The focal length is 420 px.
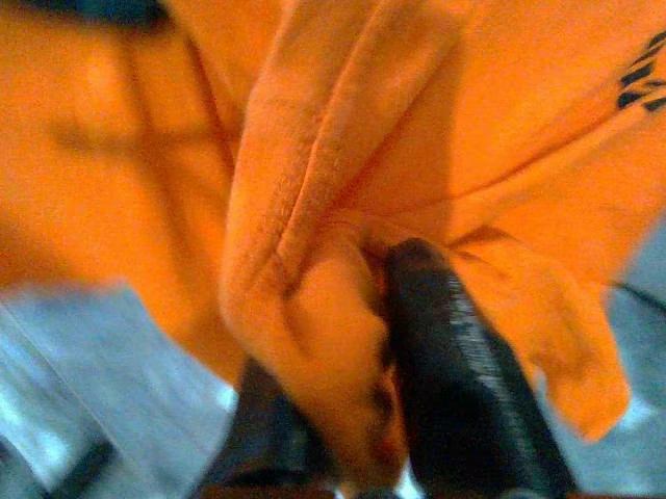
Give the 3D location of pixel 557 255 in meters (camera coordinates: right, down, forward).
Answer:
(0.059, 0.003, 0.110)

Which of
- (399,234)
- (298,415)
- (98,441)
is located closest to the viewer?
(298,415)

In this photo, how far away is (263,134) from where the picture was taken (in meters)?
0.07

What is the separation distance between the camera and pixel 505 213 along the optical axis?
0.353ft

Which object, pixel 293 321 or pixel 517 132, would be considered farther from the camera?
pixel 517 132

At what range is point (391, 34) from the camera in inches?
2.85

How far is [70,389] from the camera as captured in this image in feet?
2.74

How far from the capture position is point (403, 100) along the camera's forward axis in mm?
81

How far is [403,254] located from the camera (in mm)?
73

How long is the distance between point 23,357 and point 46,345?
44 mm

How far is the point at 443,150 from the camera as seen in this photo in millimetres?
101

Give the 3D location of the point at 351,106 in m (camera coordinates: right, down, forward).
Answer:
(0.003, -0.023, 0.069)

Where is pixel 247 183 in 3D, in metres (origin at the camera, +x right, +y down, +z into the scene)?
(-0.013, -0.010, 0.066)

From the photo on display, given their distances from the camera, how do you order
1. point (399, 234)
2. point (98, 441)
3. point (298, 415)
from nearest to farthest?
point (298, 415), point (399, 234), point (98, 441)

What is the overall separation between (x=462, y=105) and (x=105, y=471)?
36.84 inches

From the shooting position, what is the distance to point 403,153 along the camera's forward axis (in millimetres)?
96

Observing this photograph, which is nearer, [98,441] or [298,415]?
[298,415]

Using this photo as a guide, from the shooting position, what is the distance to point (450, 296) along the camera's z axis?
0.06 m

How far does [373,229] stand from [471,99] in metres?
0.04

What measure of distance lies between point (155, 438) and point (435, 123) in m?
0.88

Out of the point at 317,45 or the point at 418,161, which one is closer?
the point at 317,45

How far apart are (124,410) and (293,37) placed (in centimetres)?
92.3
